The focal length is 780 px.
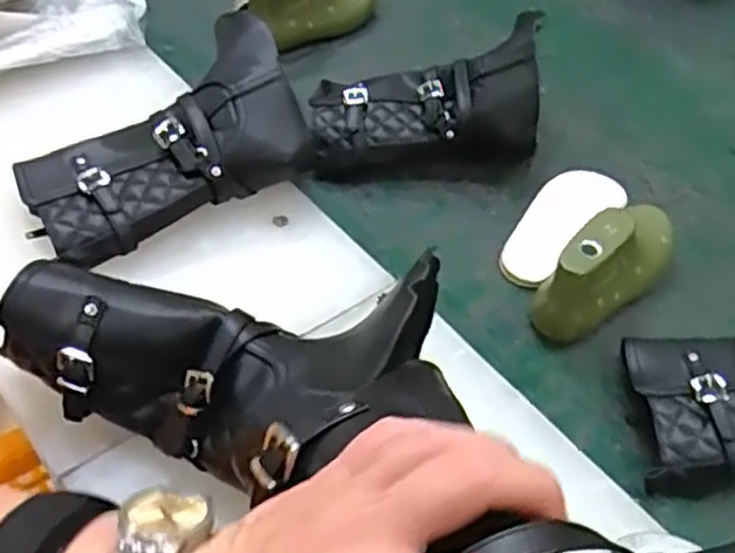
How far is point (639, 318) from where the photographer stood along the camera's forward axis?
59.0 cm

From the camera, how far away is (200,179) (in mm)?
536

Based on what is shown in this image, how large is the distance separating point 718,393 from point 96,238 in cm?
41.1

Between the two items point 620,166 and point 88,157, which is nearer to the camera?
point 88,157

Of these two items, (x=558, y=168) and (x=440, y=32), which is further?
(x=440, y=32)

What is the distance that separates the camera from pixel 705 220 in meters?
0.69

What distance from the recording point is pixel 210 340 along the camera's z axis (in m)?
0.42

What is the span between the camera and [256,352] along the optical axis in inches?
16.25

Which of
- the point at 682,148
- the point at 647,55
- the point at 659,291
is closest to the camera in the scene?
the point at 659,291

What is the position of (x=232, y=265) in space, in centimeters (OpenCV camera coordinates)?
(-9.4, -0.8, 54.5)

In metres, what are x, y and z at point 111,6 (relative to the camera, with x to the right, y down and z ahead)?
(-0.220, -0.232, 0.676)

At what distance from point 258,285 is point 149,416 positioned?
0.500ft

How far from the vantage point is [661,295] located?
1.984 feet

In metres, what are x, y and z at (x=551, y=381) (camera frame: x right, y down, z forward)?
(0.128, 0.073, 0.544)

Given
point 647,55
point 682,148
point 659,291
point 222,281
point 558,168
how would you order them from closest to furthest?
1. point 222,281
2. point 659,291
3. point 558,168
4. point 682,148
5. point 647,55

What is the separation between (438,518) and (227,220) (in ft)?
1.19

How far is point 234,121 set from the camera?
54.3cm

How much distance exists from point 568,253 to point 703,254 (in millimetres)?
182

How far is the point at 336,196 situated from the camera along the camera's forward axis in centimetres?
65.8

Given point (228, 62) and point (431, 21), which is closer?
point (228, 62)

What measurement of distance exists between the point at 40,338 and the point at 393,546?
0.832 ft

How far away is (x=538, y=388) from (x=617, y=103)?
361 mm

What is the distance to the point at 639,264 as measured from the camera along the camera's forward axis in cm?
58.7
